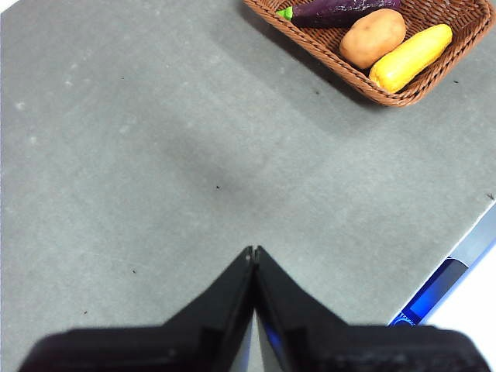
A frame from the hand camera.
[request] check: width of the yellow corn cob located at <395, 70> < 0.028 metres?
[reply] no
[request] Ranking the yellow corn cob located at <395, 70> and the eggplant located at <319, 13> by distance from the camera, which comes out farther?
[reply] That's the eggplant.
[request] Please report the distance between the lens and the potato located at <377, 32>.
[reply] 0.448 metres from the camera.
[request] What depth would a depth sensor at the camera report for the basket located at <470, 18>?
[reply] About 0.467 metres.
